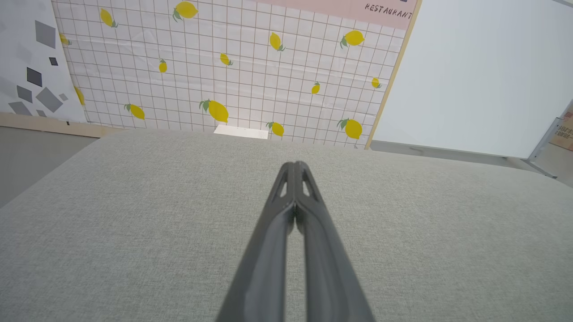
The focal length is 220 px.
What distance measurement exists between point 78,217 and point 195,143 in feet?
0.67

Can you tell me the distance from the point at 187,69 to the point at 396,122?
3.375 ft

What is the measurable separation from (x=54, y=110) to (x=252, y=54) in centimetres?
92.1

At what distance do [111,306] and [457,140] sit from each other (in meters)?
1.55

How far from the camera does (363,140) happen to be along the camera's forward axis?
39.98 inches

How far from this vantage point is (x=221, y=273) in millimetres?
207

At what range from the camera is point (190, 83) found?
34.37 inches

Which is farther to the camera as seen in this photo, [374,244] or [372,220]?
[372,220]

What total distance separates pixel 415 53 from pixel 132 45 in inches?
46.03

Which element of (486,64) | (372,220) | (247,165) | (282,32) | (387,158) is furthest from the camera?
(486,64)

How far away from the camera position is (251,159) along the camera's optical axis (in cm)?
37.9

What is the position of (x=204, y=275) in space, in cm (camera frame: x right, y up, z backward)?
(-7.6, -11.7, -20.3)

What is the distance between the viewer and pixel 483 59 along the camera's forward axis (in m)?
0.98

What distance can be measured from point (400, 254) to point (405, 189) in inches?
5.45

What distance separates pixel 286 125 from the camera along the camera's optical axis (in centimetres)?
97.3

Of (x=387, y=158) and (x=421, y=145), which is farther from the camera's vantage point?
(x=421, y=145)

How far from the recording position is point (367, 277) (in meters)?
0.22

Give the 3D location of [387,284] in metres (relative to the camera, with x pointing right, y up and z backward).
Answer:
(0.103, -0.133, -0.214)

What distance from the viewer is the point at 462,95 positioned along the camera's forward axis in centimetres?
107.3

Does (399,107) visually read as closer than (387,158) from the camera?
No

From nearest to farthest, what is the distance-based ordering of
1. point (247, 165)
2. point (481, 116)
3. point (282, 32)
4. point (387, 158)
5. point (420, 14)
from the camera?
point (247, 165), point (387, 158), point (282, 32), point (420, 14), point (481, 116)

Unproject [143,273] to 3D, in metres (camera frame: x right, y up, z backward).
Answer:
(-0.132, -0.113, -0.198)

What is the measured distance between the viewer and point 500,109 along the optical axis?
1.12 metres
